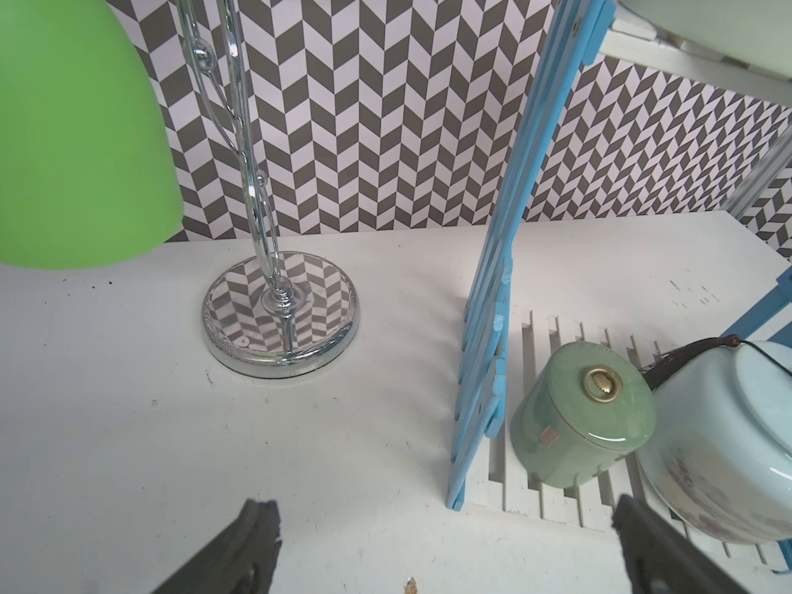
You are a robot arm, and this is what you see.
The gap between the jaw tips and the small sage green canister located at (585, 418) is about 18.0 cm.
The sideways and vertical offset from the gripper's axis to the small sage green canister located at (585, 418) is 10.5 cm to the right and 8.2 cm down.
